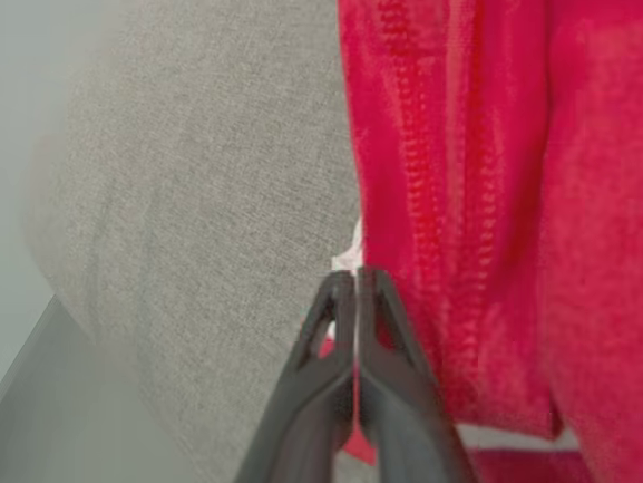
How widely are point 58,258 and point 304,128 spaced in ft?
0.65

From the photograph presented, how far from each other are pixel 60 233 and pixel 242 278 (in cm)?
18.4

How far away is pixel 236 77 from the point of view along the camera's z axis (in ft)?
0.81

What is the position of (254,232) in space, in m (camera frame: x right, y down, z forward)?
(-0.024, -0.003, 0.202)

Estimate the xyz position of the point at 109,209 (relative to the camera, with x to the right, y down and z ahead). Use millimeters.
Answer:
(-113, -17, 295)

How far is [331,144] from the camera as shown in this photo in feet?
0.61

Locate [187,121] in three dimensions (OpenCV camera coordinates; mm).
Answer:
(-64, -58, 265)

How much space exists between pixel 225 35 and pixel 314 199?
125mm

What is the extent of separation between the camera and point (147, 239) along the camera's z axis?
0.847 ft

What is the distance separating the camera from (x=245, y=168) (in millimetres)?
220

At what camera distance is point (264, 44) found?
0.782 ft

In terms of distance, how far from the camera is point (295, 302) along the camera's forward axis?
0.575ft

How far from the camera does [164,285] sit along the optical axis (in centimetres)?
23.6

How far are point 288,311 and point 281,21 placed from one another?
0.13 meters

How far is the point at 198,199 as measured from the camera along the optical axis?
237mm

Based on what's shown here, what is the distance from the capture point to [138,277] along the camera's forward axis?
9.94 inches
